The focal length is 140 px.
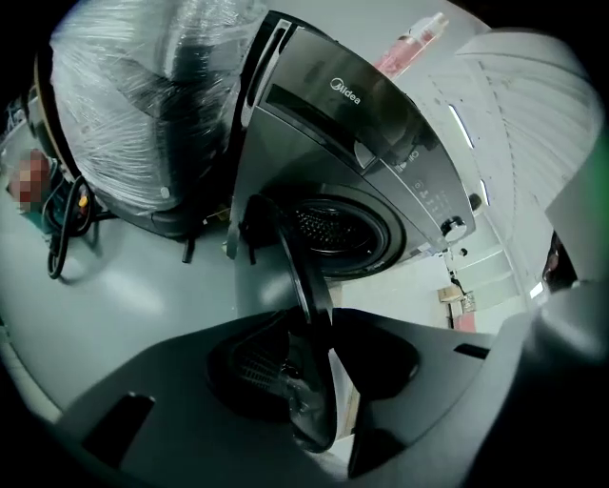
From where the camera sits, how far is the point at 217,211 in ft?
2.502

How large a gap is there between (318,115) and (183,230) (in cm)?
72.6

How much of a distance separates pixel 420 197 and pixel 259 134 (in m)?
0.316

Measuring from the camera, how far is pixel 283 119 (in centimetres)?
18.0

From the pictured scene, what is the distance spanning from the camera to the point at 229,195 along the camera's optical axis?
831 mm

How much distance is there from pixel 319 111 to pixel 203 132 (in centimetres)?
46.0

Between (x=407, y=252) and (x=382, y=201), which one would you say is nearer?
(x=382, y=201)

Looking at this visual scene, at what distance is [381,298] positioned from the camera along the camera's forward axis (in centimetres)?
168.1

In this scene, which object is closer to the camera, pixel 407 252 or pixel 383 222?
pixel 383 222

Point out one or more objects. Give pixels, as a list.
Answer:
- door [303,287]

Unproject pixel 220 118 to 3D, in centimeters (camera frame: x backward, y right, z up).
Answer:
(-39.7, -32.3, 46.0)

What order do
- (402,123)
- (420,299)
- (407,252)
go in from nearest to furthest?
(402,123) → (407,252) → (420,299)

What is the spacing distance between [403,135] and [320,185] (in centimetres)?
16.4

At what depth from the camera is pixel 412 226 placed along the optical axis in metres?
0.295

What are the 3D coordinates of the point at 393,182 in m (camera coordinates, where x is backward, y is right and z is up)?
(-0.221, 0.155, 0.102)

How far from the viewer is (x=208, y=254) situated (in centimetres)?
66.9

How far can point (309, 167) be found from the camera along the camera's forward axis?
23.7 centimetres

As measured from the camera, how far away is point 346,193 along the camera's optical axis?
0.878ft
